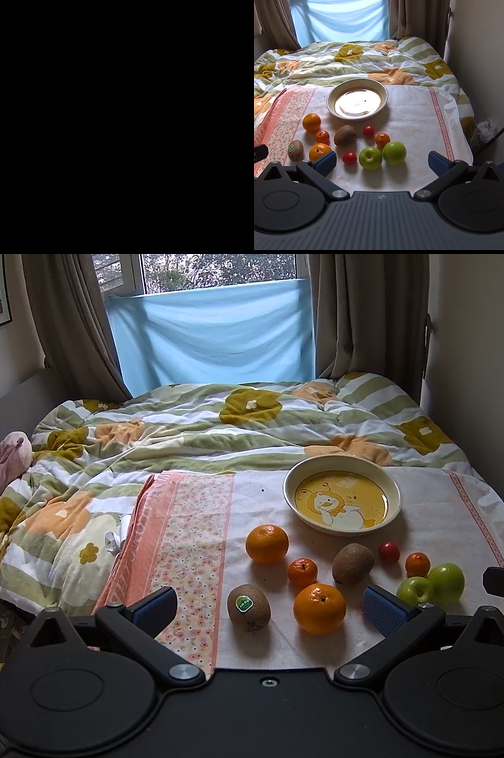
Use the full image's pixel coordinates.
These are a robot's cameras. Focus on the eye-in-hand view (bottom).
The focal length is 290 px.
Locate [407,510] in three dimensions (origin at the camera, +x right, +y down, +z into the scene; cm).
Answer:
(27.2, 0.6, 45.3)

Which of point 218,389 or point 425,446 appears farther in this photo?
point 218,389

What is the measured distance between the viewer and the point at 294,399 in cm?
106.6

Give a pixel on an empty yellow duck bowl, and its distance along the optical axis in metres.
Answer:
[390,486], 0.466 metres

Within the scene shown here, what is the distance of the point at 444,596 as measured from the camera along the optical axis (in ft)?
0.97

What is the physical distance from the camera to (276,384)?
4.531ft

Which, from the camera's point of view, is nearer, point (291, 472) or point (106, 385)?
point (291, 472)

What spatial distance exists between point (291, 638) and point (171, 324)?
66.35 inches

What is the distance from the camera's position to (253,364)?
154.0 cm

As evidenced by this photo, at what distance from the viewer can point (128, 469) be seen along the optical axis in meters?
0.99

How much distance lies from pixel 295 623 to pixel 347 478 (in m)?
0.30

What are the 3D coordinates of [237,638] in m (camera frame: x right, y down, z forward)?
(-0.020, 0.161, 0.326)

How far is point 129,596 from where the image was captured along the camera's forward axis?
1.247 ft

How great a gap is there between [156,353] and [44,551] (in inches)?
51.50

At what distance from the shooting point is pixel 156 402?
1358 mm

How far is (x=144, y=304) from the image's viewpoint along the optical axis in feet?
4.19

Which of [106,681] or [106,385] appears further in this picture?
[106,385]

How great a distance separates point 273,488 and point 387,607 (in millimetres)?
430
